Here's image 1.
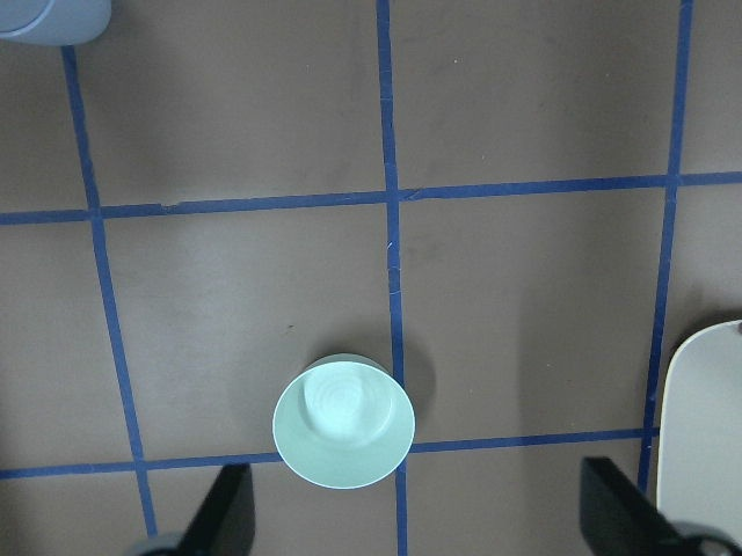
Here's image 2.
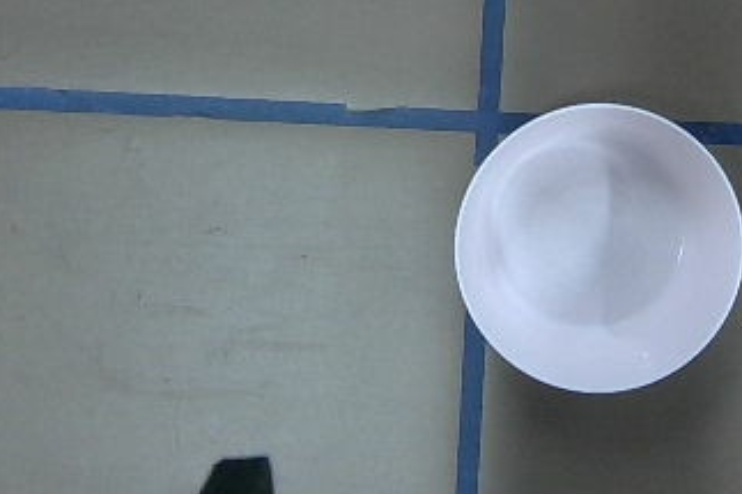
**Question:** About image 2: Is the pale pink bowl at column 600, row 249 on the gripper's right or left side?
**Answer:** Right.

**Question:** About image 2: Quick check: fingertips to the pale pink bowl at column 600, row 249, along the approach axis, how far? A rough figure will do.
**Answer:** 32 cm.

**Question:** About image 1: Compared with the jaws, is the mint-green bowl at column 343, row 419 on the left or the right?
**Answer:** Left.

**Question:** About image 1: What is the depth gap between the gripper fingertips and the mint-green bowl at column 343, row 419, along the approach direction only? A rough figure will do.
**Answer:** 33 cm.

